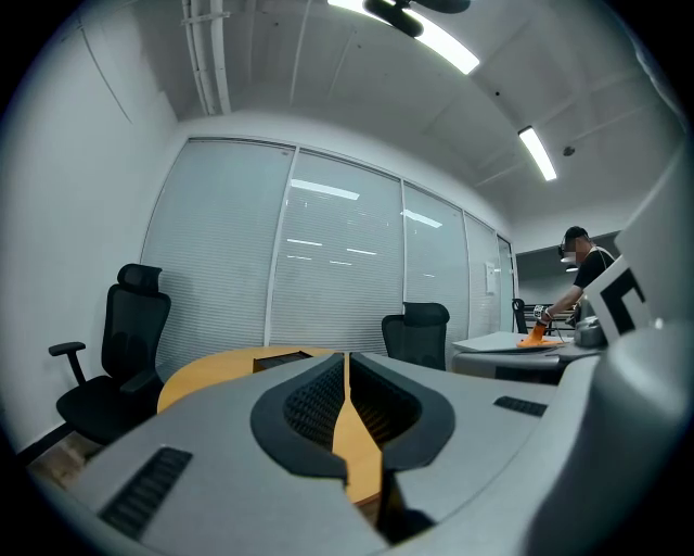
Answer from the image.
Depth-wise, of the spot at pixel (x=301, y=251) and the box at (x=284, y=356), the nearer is the box at (x=284, y=356).
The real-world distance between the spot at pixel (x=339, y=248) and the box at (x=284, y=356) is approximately 0.86 m.
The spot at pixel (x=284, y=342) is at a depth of 1.04 m.
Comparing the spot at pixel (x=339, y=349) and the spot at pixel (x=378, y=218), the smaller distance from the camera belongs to the spot at pixel (x=339, y=349).
